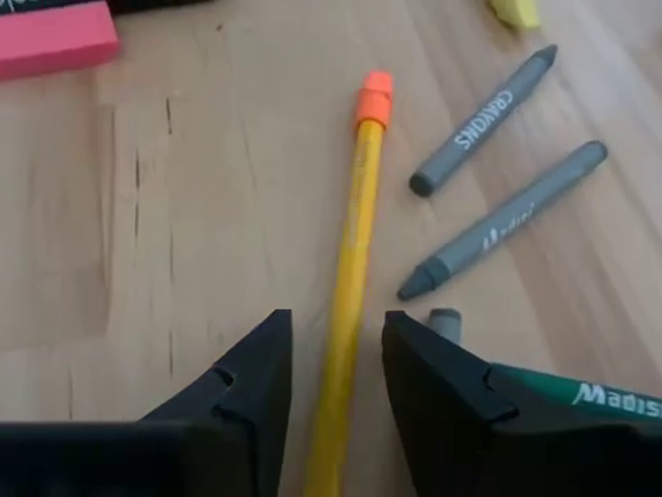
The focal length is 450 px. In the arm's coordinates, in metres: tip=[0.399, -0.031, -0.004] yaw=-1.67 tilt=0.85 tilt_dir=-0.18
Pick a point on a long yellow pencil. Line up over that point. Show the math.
Long yellow pencil: pixel (346, 262)
Where the gripper would land: (344, 328)
Offset right in the image ≈ 0.001 m
Offset up in the image ≈ 0.017 m
Image right, in the arm's axes = (cos(yaw), sin(yaw)) = (cos(-1.67), sin(-1.67)) = (-0.099, -0.995)
Image up, in the arm's axes = (-sin(yaw), cos(yaw)) = (0.995, -0.099)
Move = offset right * image right + offset up * image up = 0.001 * (-0.099, -0.995) + 0.017 * (0.995, -0.099) = (0.017, -0.003) m
Goal = tip + move = (0.399, -0.031) + (0.017, -0.003) = (0.416, -0.034) m
Length of the move = sqrt(0.017^2 + (-0.003)^2) = 0.017 m
Lined up to begin with (within 0.02 m)? 0.017 < 0.02, so yes
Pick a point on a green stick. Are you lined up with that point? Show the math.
Green stick: pixel (592, 401)
Where the gripper would land: (344, 328)
Offset right in the image ≈ 0.060 m
Offset up in the image ≈ -0.016 m
Image right, in the arm's axes = (cos(yaw), sin(yaw)) = (cos(-1.67), sin(-1.67)) = (-0.099, -0.995)
Image up, in the arm's axes = (-sin(yaw), cos(yaw)) = (0.995, -0.099)
Move = offset right * image right + offset up * image up = 0.060 * (-0.099, -0.995) + (-0.016) * (0.995, -0.099) = (-0.022, -0.058) m
Goal = tip + move = (0.399, -0.031) + (-0.022, -0.058) = (0.377, -0.089) m
Length of the move = sqrt((-0.022)^2 + (-0.058)^2) = 0.062 m
Lined up (within 0.02 m)? 0.062 >= 0.02, so no
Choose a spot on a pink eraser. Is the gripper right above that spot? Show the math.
Pink eraser: pixel (35, 40)
Where the gripper would land: (344, 328)
Offset right in the image ≈ -0.093 m
Offset up in the image ≈ 0.084 m
Image right, in the arm's axes = (cos(yaw), sin(yaw)) = (cos(-1.67), sin(-1.67)) = (-0.099, -0.995)
Image up, in the arm's axes = (-sin(yaw), cos(yaw)) = (0.995, -0.099)
Move = offset right * image right + offset up * image up = -0.093 * (-0.099, -0.995) + 0.084 * (0.995, -0.099) = (0.093, 0.084) m
Goal = tip + move = (0.399, -0.031) + (0.093, 0.084) = (0.492, 0.053) m
Length of the move = sqrt(0.093^2 + 0.084^2) = 0.125 m
Lined up (within 0.02 m)? 0.125 >= 0.02, so no
